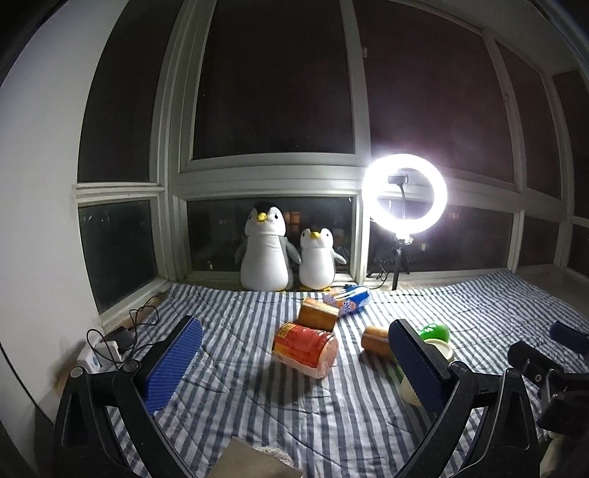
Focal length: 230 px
Prompt: How much farther from the viewer is the blanket at [239, 390] than pixel [166, 382]?
Response: 260 mm

Prompt: depth of pixel [248, 405]
Response: 300 mm

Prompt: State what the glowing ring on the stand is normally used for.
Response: It is normally used to give even lighting for taking photos or filming videos.

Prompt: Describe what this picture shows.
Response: Black gripper fingers with blue pads reach over a striped cloth scattered with containers, with two penguin plush toys and a lit ring light in front of dark windows.

